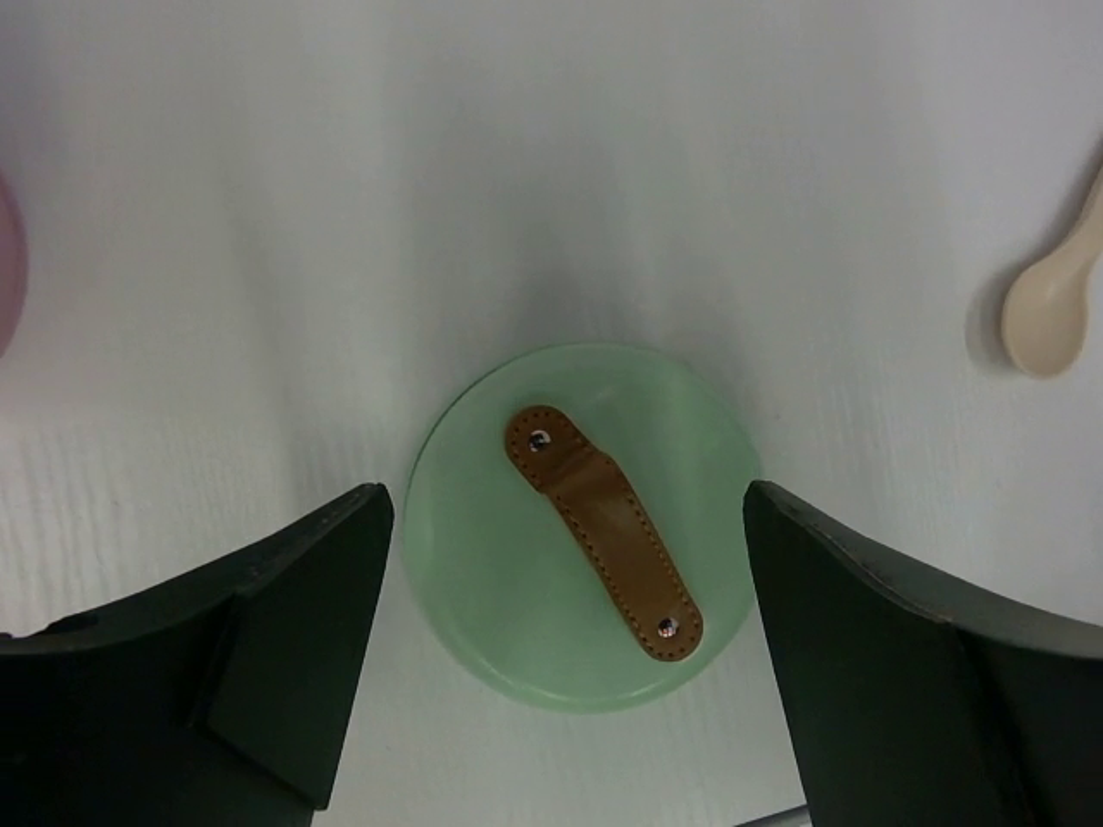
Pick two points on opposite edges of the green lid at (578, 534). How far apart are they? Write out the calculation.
True size ≈ 10.8 cm
Edges: (572, 710), (586, 345)
Apparent size = √((586 - 572)² + (710 - 345)²) = 365 px
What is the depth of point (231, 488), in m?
0.189
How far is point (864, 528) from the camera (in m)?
0.223
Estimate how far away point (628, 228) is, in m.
0.207
